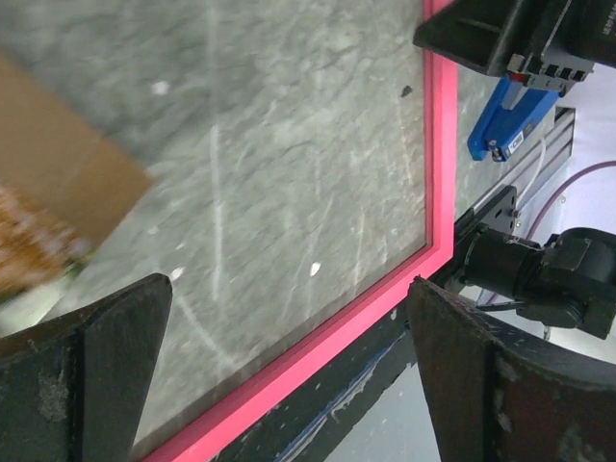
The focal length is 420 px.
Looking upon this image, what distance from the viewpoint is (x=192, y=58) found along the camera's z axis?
0.197 m

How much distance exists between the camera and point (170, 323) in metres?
0.230

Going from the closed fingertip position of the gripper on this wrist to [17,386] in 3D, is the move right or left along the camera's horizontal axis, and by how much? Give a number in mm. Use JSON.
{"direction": "left", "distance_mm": 42}

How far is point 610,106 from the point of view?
54.2 cm

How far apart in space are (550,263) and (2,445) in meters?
0.394

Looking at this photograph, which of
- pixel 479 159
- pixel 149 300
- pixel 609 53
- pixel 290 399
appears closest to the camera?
pixel 149 300

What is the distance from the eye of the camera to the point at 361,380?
38.0cm

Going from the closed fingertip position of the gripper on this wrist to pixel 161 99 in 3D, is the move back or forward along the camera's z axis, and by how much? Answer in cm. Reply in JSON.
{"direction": "forward", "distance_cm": 4.3}

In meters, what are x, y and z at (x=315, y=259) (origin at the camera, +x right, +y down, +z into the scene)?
(0.005, 0.020, 0.297)

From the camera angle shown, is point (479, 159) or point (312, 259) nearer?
point (312, 259)

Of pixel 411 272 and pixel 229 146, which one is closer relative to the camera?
pixel 229 146

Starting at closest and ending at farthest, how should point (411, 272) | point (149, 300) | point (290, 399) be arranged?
point (149, 300), point (290, 399), point (411, 272)

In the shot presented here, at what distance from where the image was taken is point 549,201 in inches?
22.97

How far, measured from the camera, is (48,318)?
0.184m

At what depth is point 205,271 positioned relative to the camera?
9.29 inches

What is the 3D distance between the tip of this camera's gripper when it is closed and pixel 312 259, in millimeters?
146

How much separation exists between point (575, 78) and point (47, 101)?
0.294 meters

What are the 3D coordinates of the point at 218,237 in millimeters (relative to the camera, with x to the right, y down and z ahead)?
(-51, 4, 236)

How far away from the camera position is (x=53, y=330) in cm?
9.0

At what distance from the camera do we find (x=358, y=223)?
319mm

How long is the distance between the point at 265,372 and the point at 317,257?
0.292 ft

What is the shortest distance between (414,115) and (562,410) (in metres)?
0.297

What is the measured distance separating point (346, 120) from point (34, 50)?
17.9 cm

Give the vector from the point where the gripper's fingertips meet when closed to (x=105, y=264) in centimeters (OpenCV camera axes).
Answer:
(-8.8, -0.3, 4.6)

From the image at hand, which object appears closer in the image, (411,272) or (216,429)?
(216,429)

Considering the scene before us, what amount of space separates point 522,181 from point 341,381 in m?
0.343

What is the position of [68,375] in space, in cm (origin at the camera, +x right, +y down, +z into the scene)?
(-5.0, 3.0, 8.5)
